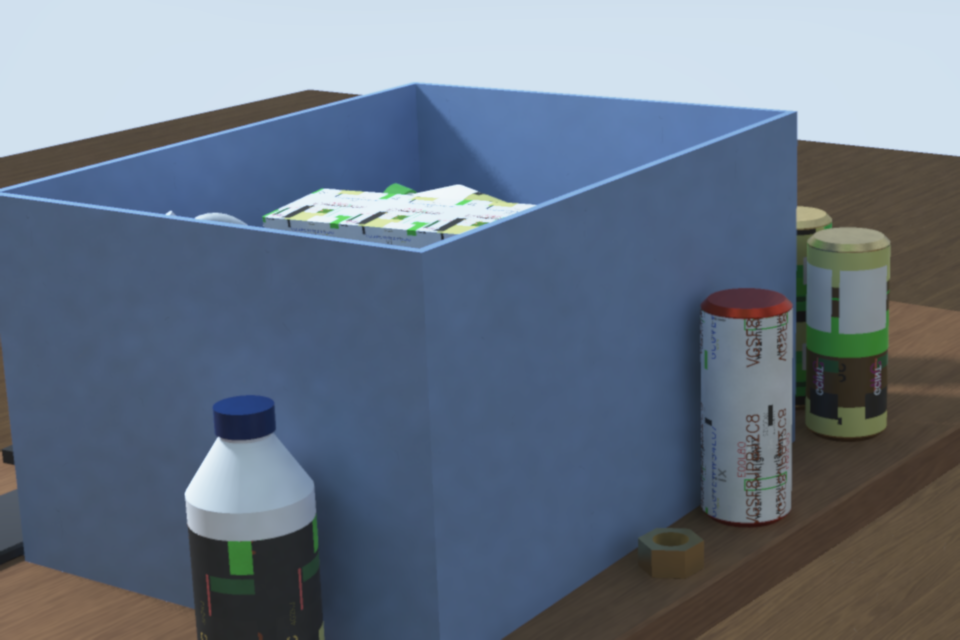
(1) Next: overall length of the can at column 746, row 406. Give it in inches. Digits only.
Solution: 5.5
(2) Check whether the width of the can at column 746, row 406 is under 2.9 in. Yes or no?
Solution: Yes.
(3) Which of the bottle at column 253, row 532 or the can at column 746, row 406 is the shorter distance from the camera?
Solution: bottle
